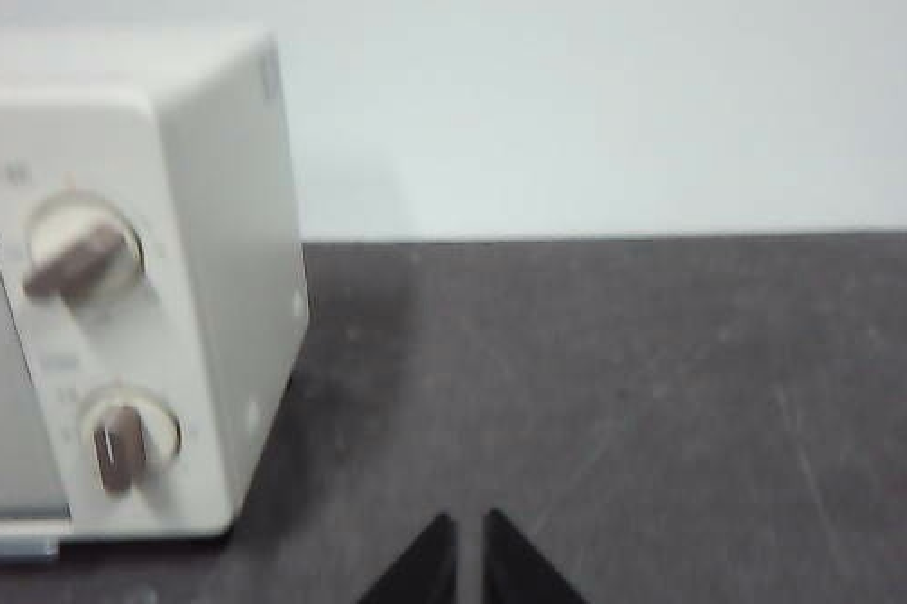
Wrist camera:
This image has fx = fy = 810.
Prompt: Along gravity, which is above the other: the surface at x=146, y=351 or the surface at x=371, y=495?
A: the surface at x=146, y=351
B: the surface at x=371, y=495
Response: A

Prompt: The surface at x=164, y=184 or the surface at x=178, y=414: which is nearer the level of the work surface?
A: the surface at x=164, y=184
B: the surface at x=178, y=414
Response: B

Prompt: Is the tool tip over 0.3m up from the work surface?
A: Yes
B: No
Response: B

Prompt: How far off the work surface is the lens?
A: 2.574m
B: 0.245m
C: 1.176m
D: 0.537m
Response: B

